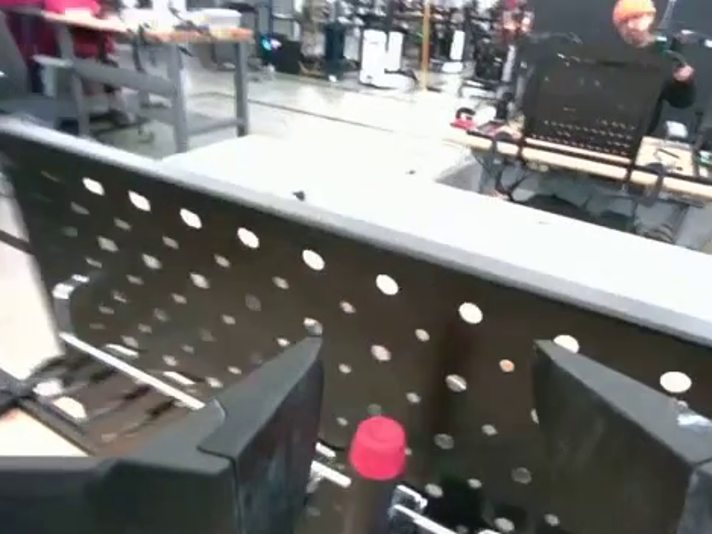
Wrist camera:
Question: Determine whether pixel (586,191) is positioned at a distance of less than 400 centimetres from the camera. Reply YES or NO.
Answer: YES

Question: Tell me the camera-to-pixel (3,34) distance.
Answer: roughly 327 centimetres

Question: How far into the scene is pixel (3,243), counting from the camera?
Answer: roughly 265 centimetres

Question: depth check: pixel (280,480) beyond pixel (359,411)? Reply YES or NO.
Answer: NO

